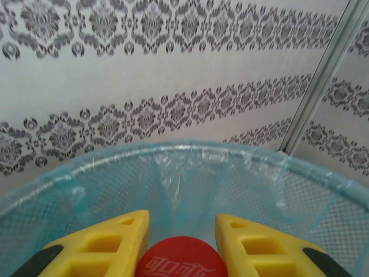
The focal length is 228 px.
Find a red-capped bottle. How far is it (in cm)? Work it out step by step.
Location: (183, 261)
Edges: (143, 256), (219, 256)
Apparent span = 219 - 143 = 76 px
Actual span ~ 2.4 cm
Distance = focal length * actual span / apparent span = 228 * 2.4 / 76 = 7.2 cm
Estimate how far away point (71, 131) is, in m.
0.29
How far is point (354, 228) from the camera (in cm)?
15.0
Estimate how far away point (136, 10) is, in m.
0.26
